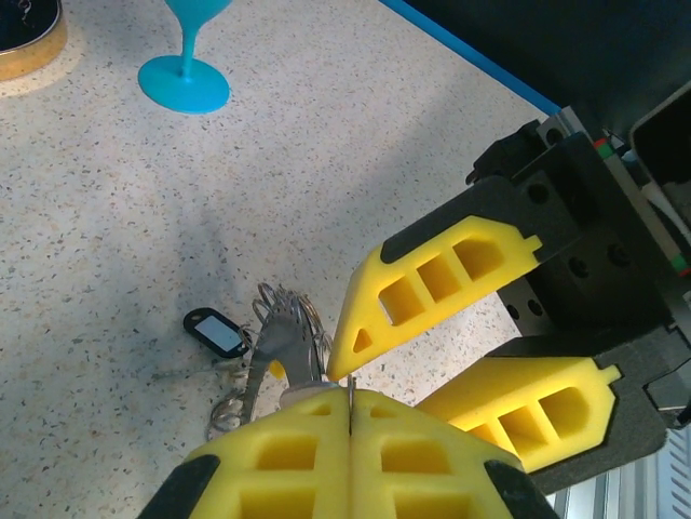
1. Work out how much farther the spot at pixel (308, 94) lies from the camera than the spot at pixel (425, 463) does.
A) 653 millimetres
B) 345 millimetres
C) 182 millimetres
B)
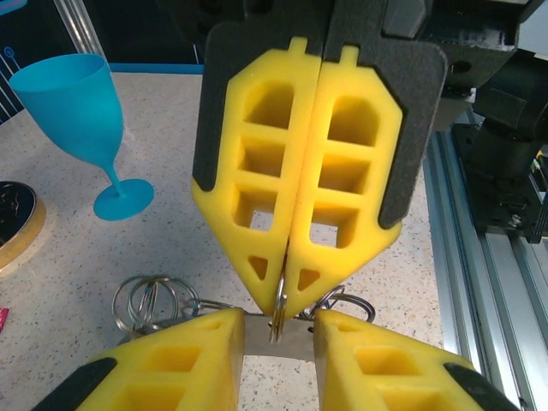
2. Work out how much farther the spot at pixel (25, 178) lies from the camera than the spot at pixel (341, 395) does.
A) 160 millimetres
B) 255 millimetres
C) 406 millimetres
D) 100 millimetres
C)
